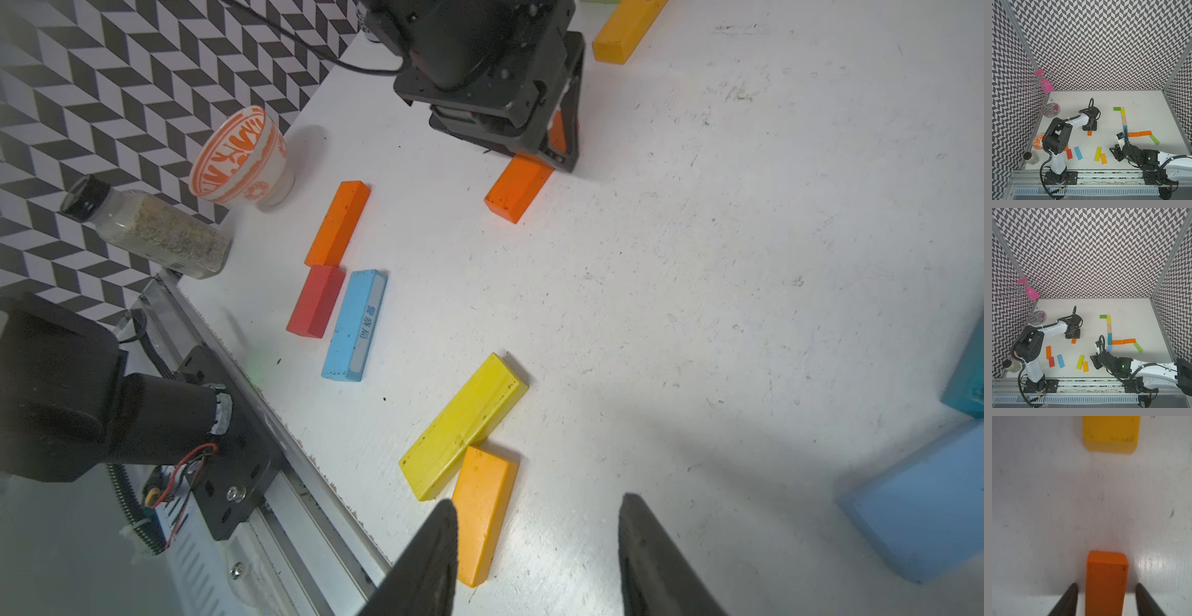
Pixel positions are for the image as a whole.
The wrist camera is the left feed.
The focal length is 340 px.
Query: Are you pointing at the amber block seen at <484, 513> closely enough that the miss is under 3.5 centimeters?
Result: No
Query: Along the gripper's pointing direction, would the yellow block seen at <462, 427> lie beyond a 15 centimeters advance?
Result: No
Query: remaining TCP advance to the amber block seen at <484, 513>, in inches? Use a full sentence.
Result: The fingertips would draw level with the amber block seen at <484, 513> after a forward move of 2.3 inches.
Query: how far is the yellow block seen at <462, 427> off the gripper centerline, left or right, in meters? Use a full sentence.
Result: The TCP must translate sideways to align with the yellow block seen at <462, 427>, by 0.034 meters left.
